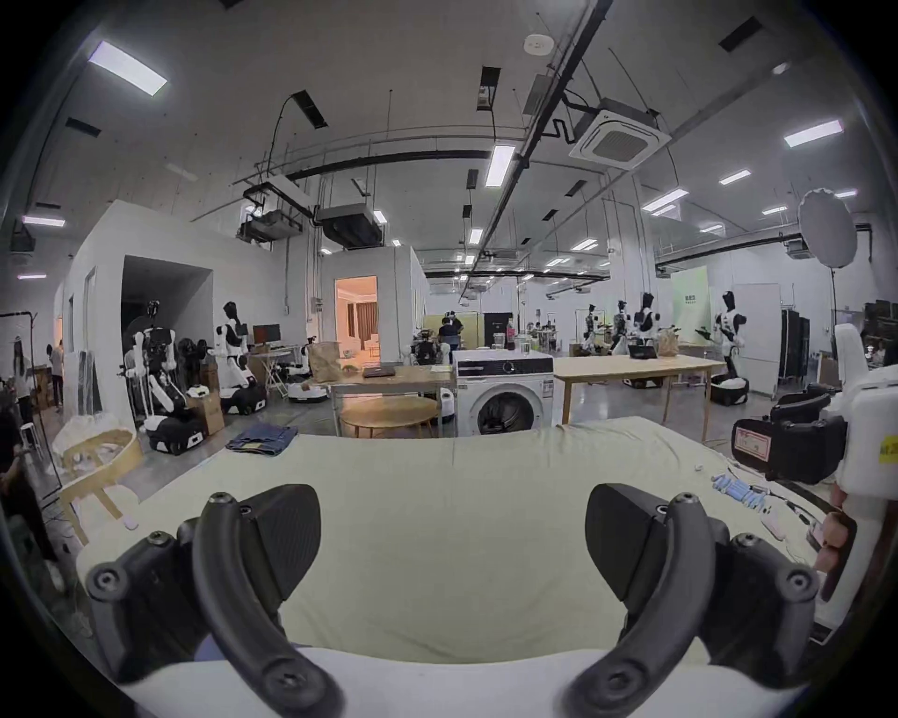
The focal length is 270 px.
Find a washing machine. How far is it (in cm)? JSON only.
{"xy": [506, 387], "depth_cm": 149.1}
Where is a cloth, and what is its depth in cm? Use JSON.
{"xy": [269, 440], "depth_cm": 90.3}
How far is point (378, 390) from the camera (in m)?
1.568
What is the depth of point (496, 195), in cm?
704.4
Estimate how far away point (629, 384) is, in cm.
371.6
